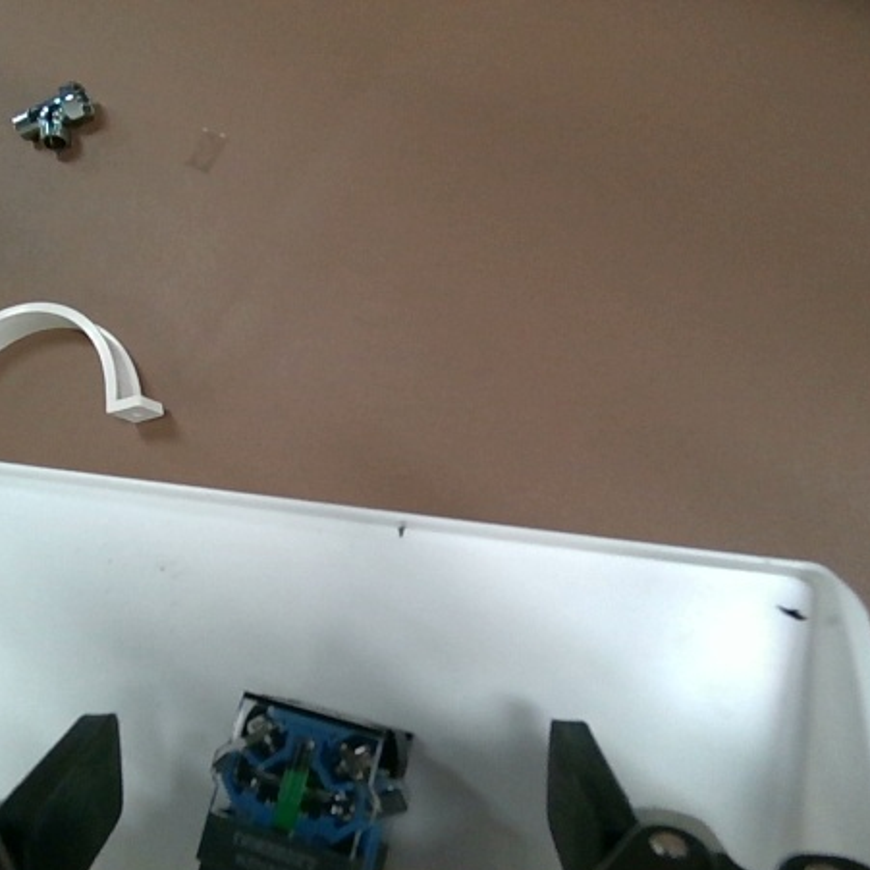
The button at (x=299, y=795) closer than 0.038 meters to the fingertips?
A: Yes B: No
A
